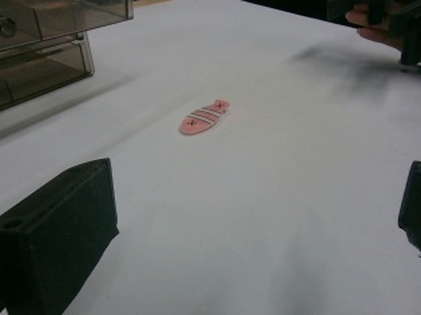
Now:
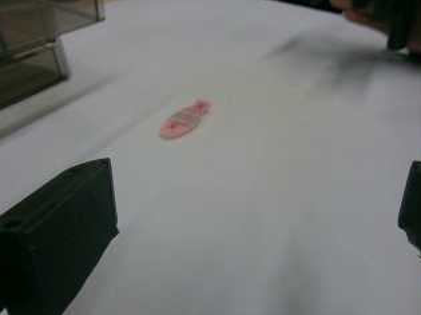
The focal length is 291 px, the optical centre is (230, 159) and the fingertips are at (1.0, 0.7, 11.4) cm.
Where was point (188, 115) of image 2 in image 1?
[207, 113]
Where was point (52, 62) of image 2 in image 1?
[78, 58]
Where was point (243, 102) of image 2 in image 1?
[262, 103]
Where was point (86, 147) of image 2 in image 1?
[106, 140]
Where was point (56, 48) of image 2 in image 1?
[83, 45]
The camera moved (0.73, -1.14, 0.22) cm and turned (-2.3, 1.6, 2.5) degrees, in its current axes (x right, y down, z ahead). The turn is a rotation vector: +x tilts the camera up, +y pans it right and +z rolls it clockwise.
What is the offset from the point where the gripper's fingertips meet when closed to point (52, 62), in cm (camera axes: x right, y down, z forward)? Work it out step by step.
Match in image 1: (78, 58)
Lens distortion: small
Corrected for the turn = (78, 58) rotated by (2.3, -1.6, -2.5) degrees = (60, 50)
Shift in y = 50 - 62 = -12 px
Pixels from centre = 50 - 159 = -109 px
Depth = (focal length * move down - pixels from centre * move ahead) / shift = (291 * (-1.14) - (-109) * 0.22) / (-12) = (-331.74 - (-23.98)) / (-12) = -307.76 / (-12) = 25.6 cm
Right of the camera ~ -15.7 cm
Down from the camera ~ -8.7 cm
From the fingertips = (right, down, depth) - fingertips = (-15.7, -8.7, 25.6) - (1.0, 0.7, 11.4) = (-16.7, -9.4, 14.2) cm
Would closing now pinch that exact spot? no
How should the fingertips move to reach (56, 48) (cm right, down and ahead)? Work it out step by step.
Match in image 1: (83, 45)
Lens distortion: small
Corrected for the turn = (83, 45) rotated by (2.3, -1.6, -2.5) degrees = (65, 36)
Shift in y = 36 - 48 = -12 px
Pixels from centre = 36 - 159 = -123 px
Depth = (focal length * move down - pixels from centre * move ahead) / shift = (291 * (-1.14) - (-123) * 0.22) / (-12) = (-331.74 - (-27.06)) / (-12) = -304.68 / (-12) = 25.4 cm
Right of the camera ~ -15.3 cm
Down from the camera ~ -9.8 cm
From the fingertips = (right, down, depth) - fingertips = (-15.3, -9.8, 25.4) - (1.0, 0.7, 11.4) = (-16.3, -10.5, 14.0) cm
Would closing now pinch that exact spot? no
